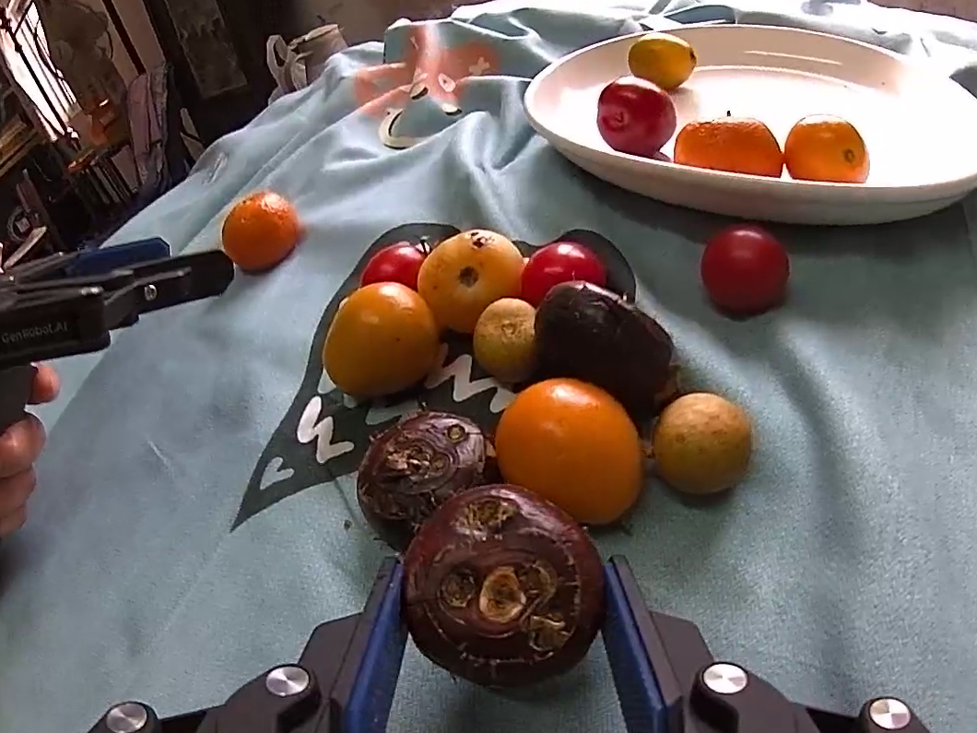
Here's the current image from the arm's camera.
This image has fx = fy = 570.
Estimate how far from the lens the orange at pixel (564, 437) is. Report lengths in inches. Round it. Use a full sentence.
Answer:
The estimated depth of the orange at pixel (564, 437) from the camera is 5 inches.
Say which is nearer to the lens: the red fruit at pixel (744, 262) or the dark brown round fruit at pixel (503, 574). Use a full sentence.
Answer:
For the red fruit at pixel (744, 262) versus the dark brown round fruit at pixel (503, 574), closer to the camera is the dark brown round fruit.
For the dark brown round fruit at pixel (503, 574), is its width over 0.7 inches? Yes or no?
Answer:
yes
